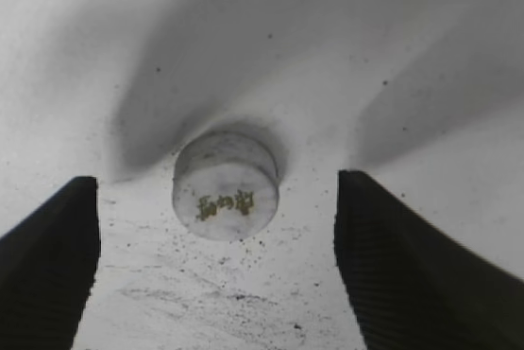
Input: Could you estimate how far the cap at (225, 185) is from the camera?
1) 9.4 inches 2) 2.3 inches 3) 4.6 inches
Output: 3)
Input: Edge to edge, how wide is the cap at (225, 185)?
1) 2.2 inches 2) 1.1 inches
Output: 2)
